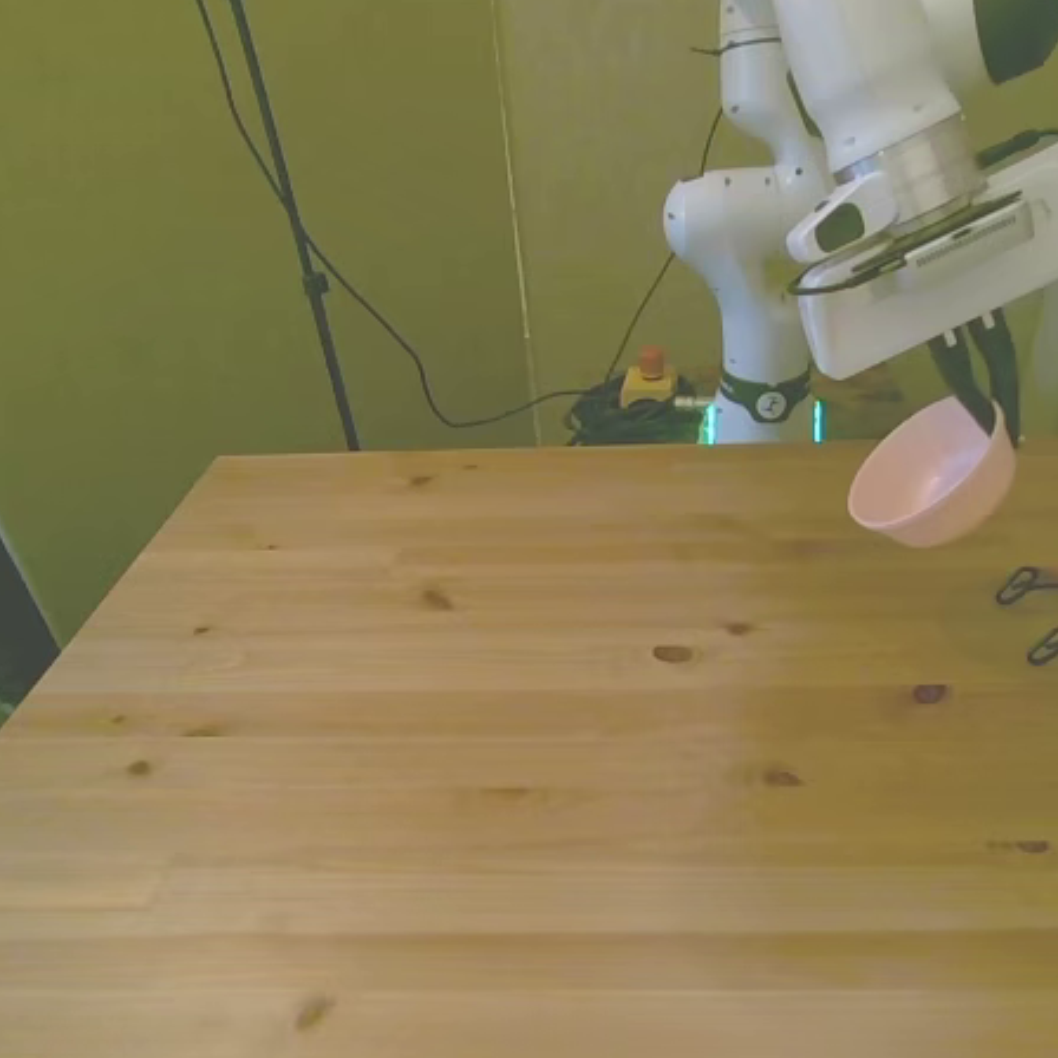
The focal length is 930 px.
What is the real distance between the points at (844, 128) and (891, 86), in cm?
3.5
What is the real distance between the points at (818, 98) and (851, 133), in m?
0.030
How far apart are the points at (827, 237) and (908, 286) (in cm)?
6.7
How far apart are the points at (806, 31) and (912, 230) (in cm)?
13.5
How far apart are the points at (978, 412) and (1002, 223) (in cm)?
12.4
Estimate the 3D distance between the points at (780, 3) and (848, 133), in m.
0.087
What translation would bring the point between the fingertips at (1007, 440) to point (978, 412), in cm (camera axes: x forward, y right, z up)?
-1.6, -2.6, 1.8
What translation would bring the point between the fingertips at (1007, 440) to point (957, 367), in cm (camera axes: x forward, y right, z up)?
-2.5, -4.4, 4.8
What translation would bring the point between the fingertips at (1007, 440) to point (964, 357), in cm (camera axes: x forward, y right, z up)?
-2.7, -4.0, 5.4
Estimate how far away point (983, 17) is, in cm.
59.3
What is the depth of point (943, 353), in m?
0.630
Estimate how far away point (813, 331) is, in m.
0.618
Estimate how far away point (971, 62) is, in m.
0.612
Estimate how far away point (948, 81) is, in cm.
62.3
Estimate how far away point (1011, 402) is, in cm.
63.8
